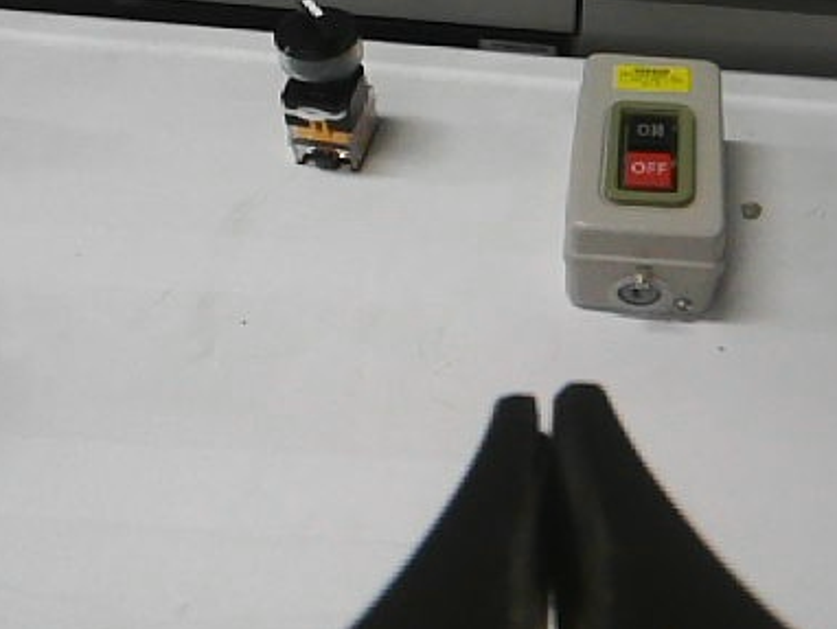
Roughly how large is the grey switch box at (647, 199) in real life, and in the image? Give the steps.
Actual size ≈ 10.7 cm
Edge pixels: (640, 315), (657, 57)
Apparent size = √((657 - 640)² + (315 - 57)²) = 259 px
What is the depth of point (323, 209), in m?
0.45
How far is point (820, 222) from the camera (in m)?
0.45
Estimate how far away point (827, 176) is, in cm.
47.2
